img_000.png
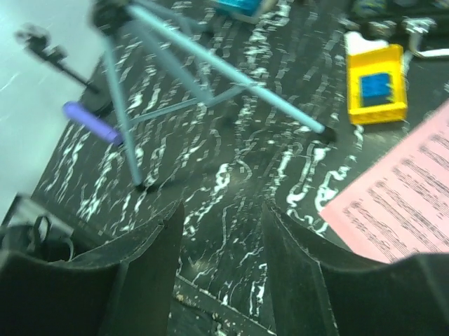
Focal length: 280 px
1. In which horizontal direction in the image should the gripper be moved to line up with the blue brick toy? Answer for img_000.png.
right
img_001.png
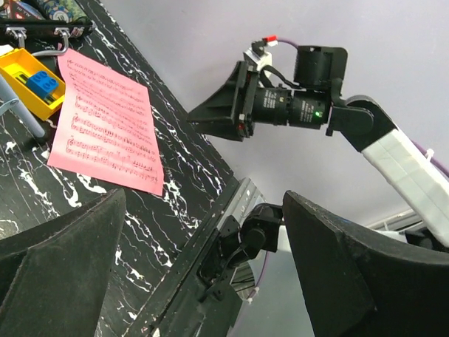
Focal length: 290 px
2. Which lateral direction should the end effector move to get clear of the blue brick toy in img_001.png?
right
